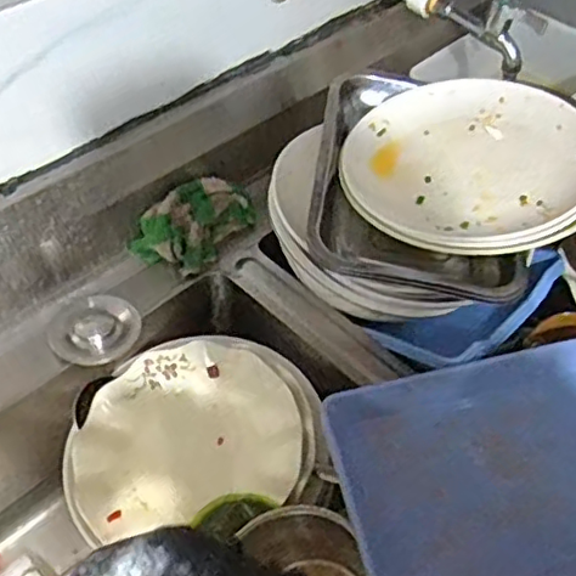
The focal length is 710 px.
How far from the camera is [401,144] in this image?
77.0cm

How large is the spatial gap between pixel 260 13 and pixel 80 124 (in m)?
0.252

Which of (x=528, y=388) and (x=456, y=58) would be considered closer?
(x=528, y=388)

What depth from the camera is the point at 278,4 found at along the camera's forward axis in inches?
32.56

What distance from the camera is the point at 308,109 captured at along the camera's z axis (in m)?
0.806

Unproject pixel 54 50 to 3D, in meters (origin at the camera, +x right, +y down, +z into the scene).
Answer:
(-0.216, -0.220, 0.682)

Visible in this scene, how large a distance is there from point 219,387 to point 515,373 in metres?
0.292

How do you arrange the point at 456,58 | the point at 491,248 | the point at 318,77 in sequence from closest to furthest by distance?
the point at 491,248 < the point at 456,58 < the point at 318,77

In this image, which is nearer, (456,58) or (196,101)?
(196,101)

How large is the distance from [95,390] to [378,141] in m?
0.394

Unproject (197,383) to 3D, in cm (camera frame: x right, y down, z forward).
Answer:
(-9.1, 9.7, 72.9)

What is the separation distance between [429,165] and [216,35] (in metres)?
0.281

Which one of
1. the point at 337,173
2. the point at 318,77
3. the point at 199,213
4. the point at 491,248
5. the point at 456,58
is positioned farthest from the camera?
the point at 318,77

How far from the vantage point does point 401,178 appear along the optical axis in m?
0.733

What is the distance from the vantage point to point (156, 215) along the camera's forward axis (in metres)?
0.787

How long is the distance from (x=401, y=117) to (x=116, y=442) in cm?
46.0

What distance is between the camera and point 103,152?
0.747m

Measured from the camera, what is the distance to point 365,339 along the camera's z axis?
73.6 cm

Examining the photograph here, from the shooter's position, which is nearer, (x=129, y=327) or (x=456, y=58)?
(x=129, y=327)

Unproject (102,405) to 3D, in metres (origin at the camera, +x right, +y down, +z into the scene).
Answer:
(-0.185, 0.118, 0.728)

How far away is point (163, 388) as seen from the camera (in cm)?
73.0

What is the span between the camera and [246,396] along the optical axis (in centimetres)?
71.2

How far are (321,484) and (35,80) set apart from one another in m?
0.466
